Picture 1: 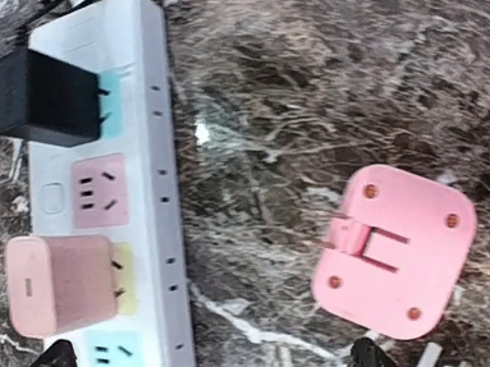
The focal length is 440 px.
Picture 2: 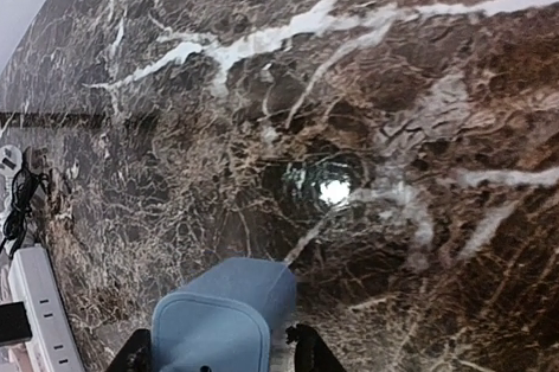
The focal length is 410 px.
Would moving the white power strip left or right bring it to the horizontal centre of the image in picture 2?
right

